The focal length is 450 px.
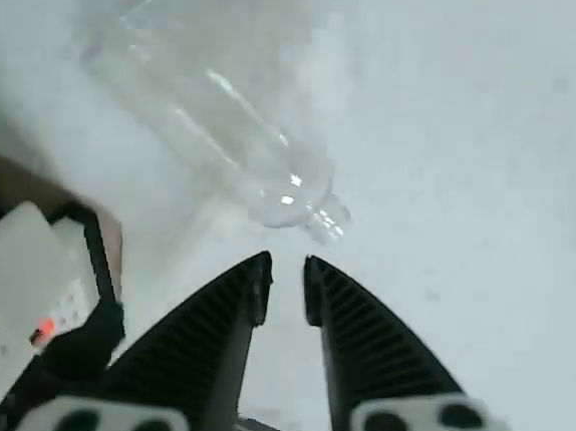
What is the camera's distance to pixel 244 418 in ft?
0.938

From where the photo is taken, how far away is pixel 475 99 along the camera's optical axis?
0.640 ft

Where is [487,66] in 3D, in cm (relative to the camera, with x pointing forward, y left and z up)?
(19.0, -8.4, 6.3)

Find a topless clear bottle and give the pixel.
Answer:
(216,122)

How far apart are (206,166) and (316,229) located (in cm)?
6.1

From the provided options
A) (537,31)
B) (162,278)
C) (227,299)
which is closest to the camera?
(227,299)

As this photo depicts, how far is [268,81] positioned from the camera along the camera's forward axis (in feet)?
0.648

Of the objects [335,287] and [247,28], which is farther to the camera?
[247,28]

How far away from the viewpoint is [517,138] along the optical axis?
0.201 meters

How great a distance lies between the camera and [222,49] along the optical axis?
0.193 meters

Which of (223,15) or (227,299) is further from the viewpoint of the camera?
(223,15)

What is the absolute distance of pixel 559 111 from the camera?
0.195 metres

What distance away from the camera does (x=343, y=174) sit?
0.697 feet

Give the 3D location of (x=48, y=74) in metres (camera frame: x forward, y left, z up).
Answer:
(0.201, 0.103, 0.061)

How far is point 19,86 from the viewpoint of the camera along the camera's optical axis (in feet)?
0.670

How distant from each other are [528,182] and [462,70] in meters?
0.063

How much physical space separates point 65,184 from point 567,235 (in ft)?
0.805

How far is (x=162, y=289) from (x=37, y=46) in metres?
0.128
